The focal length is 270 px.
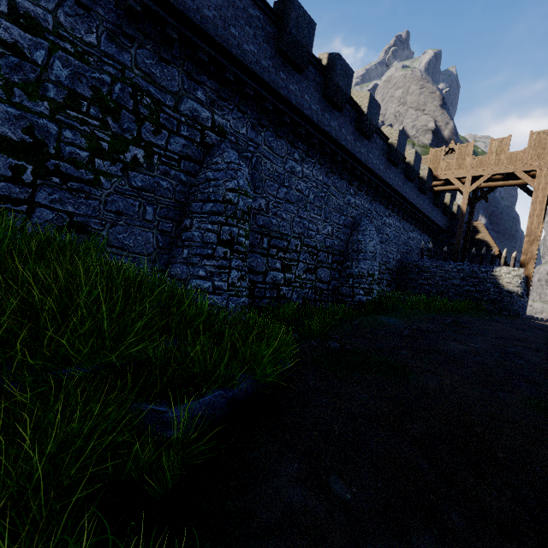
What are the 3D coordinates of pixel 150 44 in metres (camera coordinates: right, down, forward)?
(-3.50, -6.50, 7.75)

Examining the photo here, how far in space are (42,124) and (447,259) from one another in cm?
3136

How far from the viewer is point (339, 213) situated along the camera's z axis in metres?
15.4

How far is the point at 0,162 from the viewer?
19.8ft

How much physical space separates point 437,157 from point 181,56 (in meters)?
21.0

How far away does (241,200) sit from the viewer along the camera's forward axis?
8.95 metres

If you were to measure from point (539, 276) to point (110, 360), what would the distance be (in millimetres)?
77332

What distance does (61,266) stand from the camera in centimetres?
435

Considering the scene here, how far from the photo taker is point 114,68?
7.24 metres

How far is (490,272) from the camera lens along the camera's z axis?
1827 centimetres

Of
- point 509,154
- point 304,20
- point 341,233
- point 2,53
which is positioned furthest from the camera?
point 509,154

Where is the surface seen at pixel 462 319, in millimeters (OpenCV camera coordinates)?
(9345, 2267, 13562)

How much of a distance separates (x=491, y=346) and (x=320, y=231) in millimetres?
8502

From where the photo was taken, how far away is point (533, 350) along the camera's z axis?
372 inches

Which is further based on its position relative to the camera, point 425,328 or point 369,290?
point 369,290

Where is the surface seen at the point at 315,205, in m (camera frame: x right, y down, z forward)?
(2.09, -3.47, 13.80)

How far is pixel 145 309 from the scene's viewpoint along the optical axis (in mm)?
3350

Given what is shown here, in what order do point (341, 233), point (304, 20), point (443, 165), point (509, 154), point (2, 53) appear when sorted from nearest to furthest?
point (2, 53), point (304, 20), point (341, 233), point (509, 154), point (443, 165)

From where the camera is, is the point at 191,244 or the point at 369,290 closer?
the point at 191,244

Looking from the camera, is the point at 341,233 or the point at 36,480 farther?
the point at 341,233

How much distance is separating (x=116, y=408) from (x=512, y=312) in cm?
2191

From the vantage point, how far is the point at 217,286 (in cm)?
851

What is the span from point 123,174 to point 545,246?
90.0 meters
